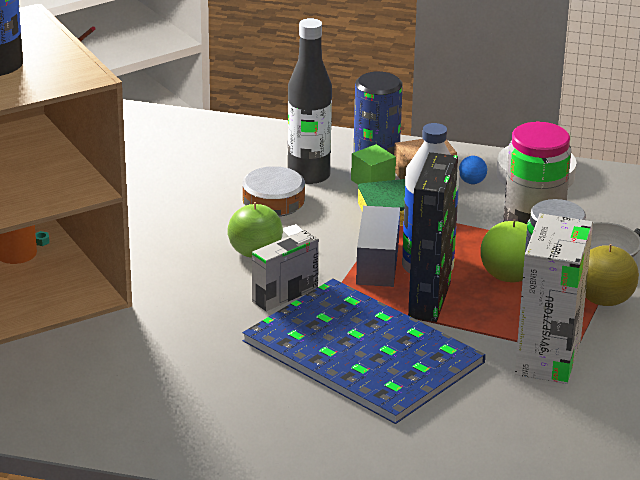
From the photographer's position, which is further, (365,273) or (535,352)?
(365,273)

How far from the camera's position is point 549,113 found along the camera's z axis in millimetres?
4148

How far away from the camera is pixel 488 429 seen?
7.086 feet

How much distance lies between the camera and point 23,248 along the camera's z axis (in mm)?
2425

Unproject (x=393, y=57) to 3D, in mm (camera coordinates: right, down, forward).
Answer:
(198, -491, 5092)

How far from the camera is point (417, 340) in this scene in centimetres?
228.7

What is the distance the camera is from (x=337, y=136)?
2.749 m

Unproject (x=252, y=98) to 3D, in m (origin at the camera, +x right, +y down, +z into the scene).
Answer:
(-0.174, -0.364, 4.878)

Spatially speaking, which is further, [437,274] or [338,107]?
[338,107]

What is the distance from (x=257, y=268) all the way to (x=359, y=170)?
1.091ft

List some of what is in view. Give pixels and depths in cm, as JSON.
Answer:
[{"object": "can", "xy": [377, 111], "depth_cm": 262.1}, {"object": "box", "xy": [285, 270], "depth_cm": 234.9}]

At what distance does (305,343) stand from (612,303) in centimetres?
39.0

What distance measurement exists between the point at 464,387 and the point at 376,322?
15.3 centimetres

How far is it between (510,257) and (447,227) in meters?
0.109

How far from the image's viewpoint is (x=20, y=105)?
7.045ft

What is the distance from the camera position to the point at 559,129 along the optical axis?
2469 millimetres

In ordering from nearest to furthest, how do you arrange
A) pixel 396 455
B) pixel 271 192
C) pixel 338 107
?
pixel 396 455 → pixel 271 192 → pixel 338 107

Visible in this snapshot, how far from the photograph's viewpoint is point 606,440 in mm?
2145
